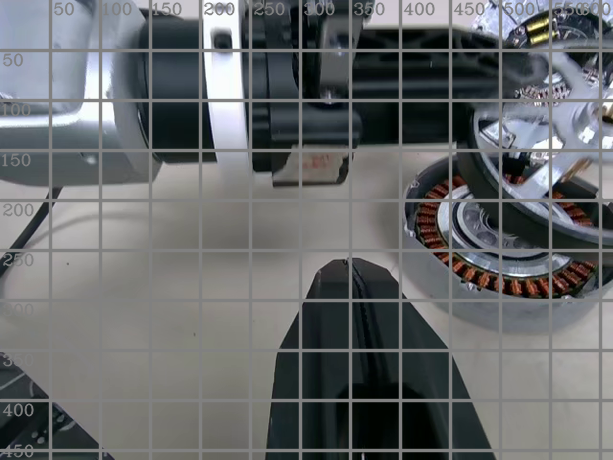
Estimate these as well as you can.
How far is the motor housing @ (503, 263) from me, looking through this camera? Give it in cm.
roughly 15.2 cm

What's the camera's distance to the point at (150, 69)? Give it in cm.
roughly 10.7 cm

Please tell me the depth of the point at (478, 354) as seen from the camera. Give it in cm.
roughly 15.4 cm

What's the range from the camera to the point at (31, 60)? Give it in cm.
roughly 9.5 cm

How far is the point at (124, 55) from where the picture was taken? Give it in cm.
roughly 10.4 cm

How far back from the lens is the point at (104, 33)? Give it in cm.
roughly 10.1 cm

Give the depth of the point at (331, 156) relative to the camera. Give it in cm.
roughly 11.6 cm

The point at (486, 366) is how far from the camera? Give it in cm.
roughly 15.0 cm

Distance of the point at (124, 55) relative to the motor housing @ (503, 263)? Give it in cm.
roughly 15.3 cm

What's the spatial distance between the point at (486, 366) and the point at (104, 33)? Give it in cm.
roughly 17.4 cm

